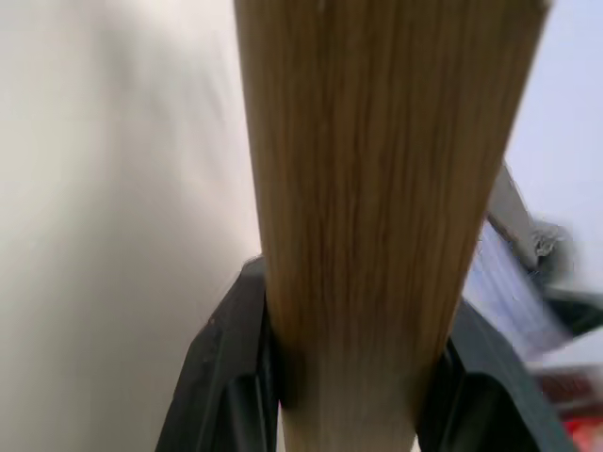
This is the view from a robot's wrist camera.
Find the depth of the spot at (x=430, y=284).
Approximately 5.3 centimetres.

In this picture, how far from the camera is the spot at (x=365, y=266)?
Approximately 5.1 centimetres.

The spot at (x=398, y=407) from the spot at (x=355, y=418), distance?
Approximately 0.8 centimetres.

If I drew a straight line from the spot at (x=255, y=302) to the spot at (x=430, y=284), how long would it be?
Approximately 3.0 centimetres.

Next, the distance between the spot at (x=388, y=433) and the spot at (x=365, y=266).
Approximately 3.9 centimetres.

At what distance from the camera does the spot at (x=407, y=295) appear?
Approximately 5.3 centimetres.

